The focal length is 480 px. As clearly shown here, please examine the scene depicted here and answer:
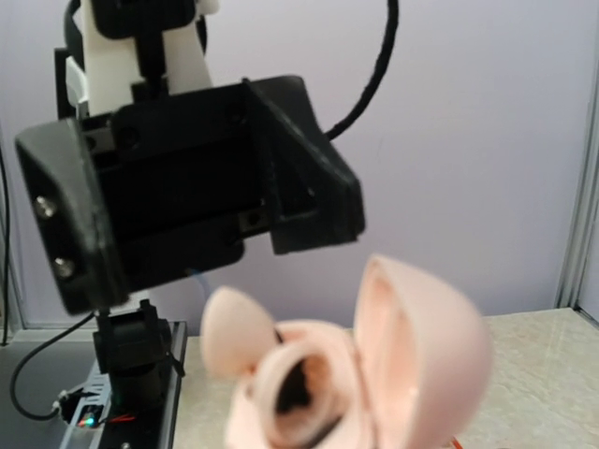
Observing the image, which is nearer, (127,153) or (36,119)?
(127,153)

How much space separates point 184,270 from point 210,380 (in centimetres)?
51.0

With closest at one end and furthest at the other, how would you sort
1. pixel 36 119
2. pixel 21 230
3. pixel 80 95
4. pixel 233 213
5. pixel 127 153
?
pixel 127 153
pixel 233 213
pixel 80 95
pixel 36 119
pixel 21 230

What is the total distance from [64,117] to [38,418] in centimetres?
36.7

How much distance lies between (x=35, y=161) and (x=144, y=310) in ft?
1.356

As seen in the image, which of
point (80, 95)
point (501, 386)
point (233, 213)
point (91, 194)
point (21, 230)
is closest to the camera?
point (91, 194)

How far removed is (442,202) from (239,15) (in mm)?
442

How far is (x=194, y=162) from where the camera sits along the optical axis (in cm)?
17.6

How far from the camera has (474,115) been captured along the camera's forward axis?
74.6cm

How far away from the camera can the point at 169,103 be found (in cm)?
16.2

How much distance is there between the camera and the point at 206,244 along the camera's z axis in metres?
0.181

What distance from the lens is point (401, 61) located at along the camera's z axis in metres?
0.703

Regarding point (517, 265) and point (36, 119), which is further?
point (517, 265)

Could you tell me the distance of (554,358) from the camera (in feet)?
2.215

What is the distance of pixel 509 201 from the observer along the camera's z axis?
2.637 ft

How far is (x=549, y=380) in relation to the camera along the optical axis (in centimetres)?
62.5

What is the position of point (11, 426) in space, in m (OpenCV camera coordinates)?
(-0.358, 0.255, 0.525)

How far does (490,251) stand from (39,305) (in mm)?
802

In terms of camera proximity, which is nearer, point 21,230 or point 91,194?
point 91,194

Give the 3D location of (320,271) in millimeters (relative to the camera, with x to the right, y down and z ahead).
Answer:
(43, 79, 797)

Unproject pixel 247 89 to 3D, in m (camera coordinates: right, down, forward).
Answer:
(-0.017, -0.049, 0.168)

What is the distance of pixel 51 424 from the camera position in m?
0.536

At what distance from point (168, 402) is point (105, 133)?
1.651 feet
